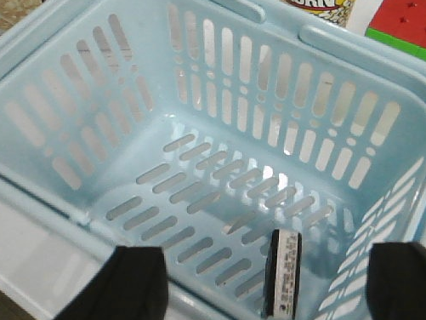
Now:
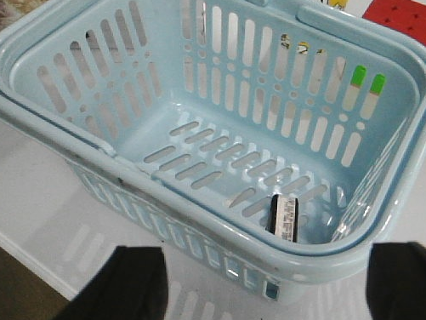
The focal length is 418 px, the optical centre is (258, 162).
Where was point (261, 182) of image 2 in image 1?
[262, 204]
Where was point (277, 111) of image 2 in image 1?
[279, 129]
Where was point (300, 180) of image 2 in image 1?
[304, 201]
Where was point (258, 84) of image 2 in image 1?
[257, 101]
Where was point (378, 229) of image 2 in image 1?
out of view
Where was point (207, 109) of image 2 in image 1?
[204, 121]
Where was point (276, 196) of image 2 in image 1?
[277, 230]
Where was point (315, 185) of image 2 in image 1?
[320, 207]
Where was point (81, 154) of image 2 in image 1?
[48, 227]
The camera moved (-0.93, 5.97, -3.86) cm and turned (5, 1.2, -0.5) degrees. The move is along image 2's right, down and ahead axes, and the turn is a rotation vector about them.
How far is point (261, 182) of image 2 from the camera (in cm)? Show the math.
Match in image 1: (262, 204)
Lens distortion: small
With the camera's turn undone = (262, 204) rotated by (-5, -1.2, 0.5) degrees = (253, 241)
Shift in y = 241 - 182 = 59 px
Pixels from centre = 241 - 162 = 79 px
Depth = (focal length × move down - pixels from centre × move ahead) / shift = (418 × 5.97 - 79 × (-3.86)) / 59 = (2495.46 - (-304.94)) / 59 = 2800.4 / 59 = 47.5 cm
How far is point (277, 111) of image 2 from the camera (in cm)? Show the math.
Match in image 1: (279, 129)
Lens distortion: small
With the camera's turn undone = (279, 129) rotated by (-5, -1.2, 0.5) degrees = (270, 166)
Shift in y = 166 - 111 = 55 px
Pixels from centre = 166 - 162 = 4 px
Depth = (focal length × move down - pixels from centre × move ahead) / shift = (418 × 5.97 - 4 × (-3.86)) / 55 = (2495.46 - (-15.44)) / 55 = 2510.9 / 55 = 45.7 cm
